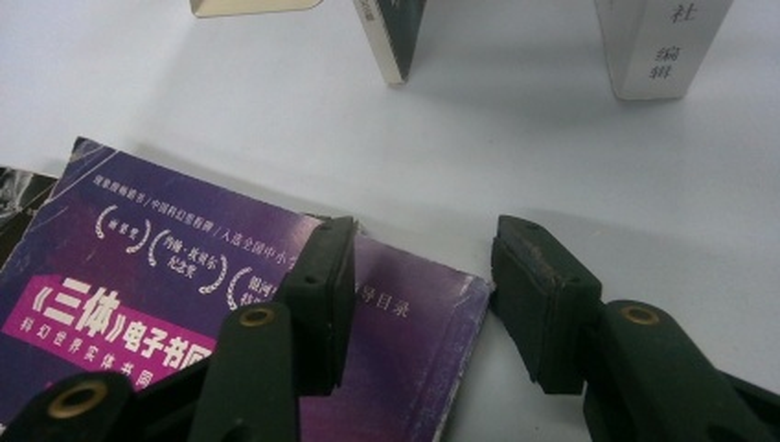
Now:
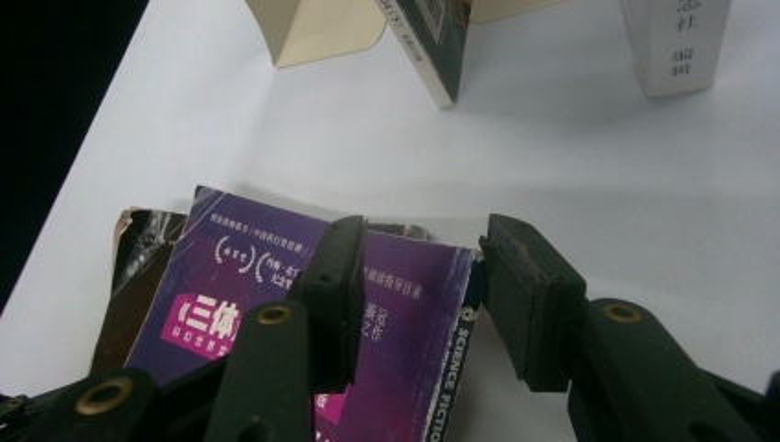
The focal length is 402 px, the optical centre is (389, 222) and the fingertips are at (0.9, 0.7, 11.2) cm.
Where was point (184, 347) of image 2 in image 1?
[37, 345]
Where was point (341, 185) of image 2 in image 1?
[265, 157]
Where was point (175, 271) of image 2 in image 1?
[34, 245]
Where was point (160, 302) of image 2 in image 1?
[7, 284]
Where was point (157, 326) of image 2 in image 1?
[0, 316]
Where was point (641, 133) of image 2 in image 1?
[609, 138]
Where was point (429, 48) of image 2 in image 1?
[384, 8]
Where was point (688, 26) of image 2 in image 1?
[685, 18]
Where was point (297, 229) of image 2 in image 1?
[208, 203]
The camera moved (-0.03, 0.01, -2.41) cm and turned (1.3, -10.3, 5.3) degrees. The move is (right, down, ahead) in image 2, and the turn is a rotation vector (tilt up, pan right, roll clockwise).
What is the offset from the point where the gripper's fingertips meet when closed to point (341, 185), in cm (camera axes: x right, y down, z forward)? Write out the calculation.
In image 1: (265, 157)
Lens distortion: small
With the camera's turn undone = (265, 157) rotated by (-1.3, 10.3, -5.3) degrees = (336, 177)
Parallax in y = 177 - 185 = -8 px, too small to triangulate
Depth ≈ 18.7 cm
Right of the camera = (x - centre x) * depth / focal length = (341 - 389) * 18.7 / 402 = -2.2 cm
Down from the camera = (y - centre y) * depth / focal length = (185 - 222) * 18.7 / 402 = -1.7 cm
From the fingertips = (right, down, depth) - fingertips = (-2.2, -1.7, 18.7) - (0.9, 0.7, 11.2) = (-3.1, -2.4, 7.5) cm
Would the fingertips close on that exact spot? no
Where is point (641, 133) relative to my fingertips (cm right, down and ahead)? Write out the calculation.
In image 1: (609, 138)
Lens distortion: small
With the camera's turn undone = (609, 138) rotated by (-1.3, 10.3, -5.3) degrees = (703, 112)
Parallax in x = 703 - 641 = 62 px
Pixels from centre = 703 - 389 = 314 px
Depth = (focal length * move right - pixels from centre * move ahead) / parallax = (402 * (-0.03) - 314 * (-2.41)) / 62 = (-12.06 - (-756.74)) / 62 = 744.68 / 62 = 12.0 cm
Right of the camera = (x - centre x) * depth / focal length = (641 - 389) * 12.0 / 402 = 7.5 cm
Down from the camera = (y - centre y) * depth / focal length = (133 - 222) * 12.0 / 402 = -2.7 cm
From the fingertips = (right, down, depth) - fingertips = (7.5, -2.7, 12.0) - (0.9, 0.7, 11.2) = (6.6, -3.4, 0.8) cm
Would the fingertips close on that exact spot? no
